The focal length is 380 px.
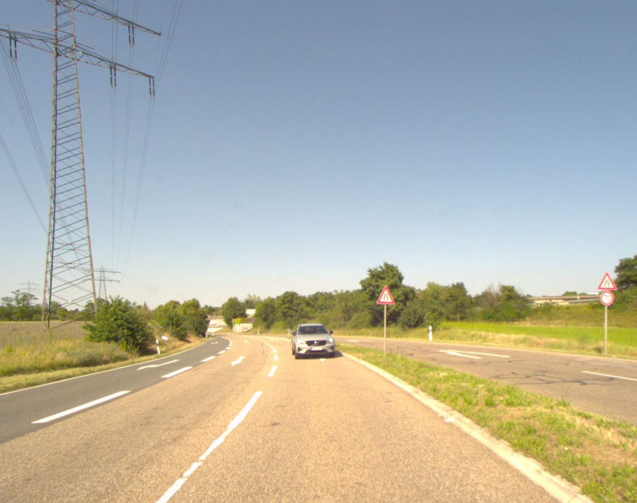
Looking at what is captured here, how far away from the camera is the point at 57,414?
778cm

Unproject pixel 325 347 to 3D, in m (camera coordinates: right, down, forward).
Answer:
(0.32, 4.23, 16.50)

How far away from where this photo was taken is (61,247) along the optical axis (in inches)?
2208

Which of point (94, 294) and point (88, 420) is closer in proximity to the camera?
point (88, 420)

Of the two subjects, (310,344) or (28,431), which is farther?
(310,344)

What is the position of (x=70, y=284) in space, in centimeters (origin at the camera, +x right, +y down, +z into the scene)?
(-3676, 521, 5983)

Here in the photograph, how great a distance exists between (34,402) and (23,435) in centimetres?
377

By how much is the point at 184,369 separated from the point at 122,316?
44.7ft

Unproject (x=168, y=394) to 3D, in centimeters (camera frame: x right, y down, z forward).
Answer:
(-384, 366, 959)

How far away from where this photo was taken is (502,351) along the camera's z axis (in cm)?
1796

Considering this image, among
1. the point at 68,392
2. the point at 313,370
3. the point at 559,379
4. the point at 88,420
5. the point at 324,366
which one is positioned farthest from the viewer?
the point at 324,366

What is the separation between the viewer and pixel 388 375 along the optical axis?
10431mm

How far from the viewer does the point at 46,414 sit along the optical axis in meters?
7.87

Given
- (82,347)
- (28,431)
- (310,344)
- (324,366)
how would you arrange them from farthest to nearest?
(82,347) → (310,344) → (324,366) → (28,431)

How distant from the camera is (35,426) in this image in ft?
22.3

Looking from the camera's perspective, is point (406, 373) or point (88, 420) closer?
point (88, 420)

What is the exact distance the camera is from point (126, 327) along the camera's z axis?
1049 inches

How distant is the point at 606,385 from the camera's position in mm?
8127

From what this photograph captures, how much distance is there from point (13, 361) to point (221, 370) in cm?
959

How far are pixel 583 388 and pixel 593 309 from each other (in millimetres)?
56477

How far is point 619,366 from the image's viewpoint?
442 inches

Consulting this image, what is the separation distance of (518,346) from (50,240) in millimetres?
59300

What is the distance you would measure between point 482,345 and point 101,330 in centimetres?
2484
